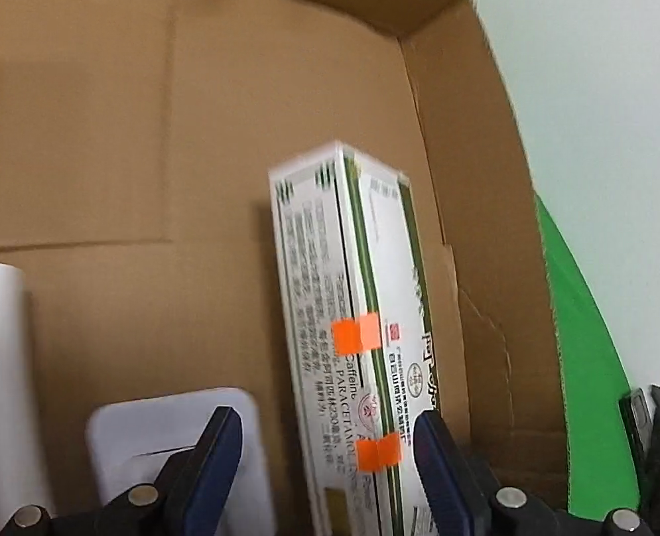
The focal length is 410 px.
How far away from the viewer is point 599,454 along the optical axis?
30.0 centimetres

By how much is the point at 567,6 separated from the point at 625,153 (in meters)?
0.249

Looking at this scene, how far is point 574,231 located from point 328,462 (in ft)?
1.667

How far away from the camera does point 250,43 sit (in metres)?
0.178

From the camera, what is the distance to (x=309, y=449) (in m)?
0.142

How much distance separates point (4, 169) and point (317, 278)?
0.398 feet

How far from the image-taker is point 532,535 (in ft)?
0.196

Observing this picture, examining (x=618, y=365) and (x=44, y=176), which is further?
(x=618, y=365)

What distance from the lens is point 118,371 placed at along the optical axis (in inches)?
4.72

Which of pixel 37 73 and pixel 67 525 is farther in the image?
pixel 37 73

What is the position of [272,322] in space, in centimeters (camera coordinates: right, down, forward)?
(-2.3, 2.2, 16.1)

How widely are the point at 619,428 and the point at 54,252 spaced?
20.22 inches

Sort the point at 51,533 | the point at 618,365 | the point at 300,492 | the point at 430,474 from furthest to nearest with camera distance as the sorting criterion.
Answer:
the point at 618,365
the point at 300,492
the point at 430,474
the point at 51,533

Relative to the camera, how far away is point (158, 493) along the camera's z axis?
69mm

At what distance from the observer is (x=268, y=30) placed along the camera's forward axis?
7.27 inches

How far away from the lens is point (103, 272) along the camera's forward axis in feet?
0.406

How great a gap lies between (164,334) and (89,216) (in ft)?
0.164

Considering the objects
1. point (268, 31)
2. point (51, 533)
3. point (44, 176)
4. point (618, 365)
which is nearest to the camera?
point (51, 533)

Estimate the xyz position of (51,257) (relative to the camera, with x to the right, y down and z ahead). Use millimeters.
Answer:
(-92, -6, 113)

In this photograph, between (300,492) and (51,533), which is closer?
(51,533)

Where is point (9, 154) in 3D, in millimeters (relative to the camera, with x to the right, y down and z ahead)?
(-112, -43, 107)

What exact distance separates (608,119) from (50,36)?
0.590m

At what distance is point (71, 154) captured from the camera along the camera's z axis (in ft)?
0.401
